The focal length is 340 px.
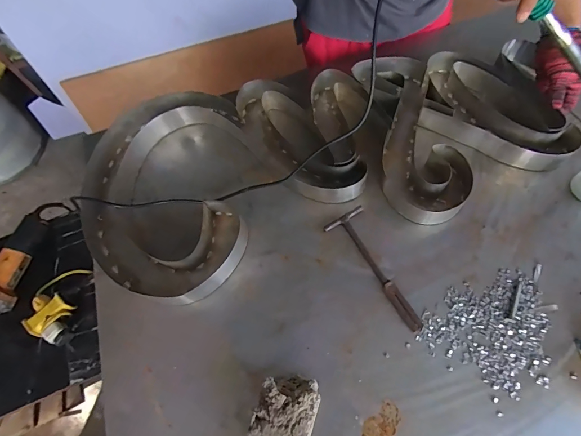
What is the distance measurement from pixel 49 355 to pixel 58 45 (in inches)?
55.82

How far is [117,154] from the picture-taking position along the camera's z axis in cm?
72.9

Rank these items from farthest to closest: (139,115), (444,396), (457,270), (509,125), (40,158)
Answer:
(40,158) > (139,115) > (509,125) > (457,270) > (444,396)

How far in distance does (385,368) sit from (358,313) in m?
0.087

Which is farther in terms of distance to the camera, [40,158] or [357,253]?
[40,158]

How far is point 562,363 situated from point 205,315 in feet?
1.797

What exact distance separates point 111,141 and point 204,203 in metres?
0.267

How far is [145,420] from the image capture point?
0.521 metres

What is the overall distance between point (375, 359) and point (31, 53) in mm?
1814

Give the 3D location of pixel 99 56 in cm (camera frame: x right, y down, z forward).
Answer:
(-89.6, -76.7, 169.2)

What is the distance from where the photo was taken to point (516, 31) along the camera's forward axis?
68.0 centimetres

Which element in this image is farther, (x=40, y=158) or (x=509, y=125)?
(x=40, y=158)

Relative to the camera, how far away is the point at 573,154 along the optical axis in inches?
24.32

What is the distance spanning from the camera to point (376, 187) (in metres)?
0.627

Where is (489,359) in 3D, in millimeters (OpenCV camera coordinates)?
(298, 212, 493)

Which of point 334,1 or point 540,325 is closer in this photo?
point 540,325

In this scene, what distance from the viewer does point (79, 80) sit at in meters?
1.544

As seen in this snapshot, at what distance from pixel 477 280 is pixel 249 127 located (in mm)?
520

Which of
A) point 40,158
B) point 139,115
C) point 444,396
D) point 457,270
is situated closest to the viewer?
point 444,396

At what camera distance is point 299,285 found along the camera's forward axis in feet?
1.882

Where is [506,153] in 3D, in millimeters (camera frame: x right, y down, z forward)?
(423, -126, 640)

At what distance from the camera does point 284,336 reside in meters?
0.542

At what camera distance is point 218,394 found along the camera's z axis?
52.5 cm
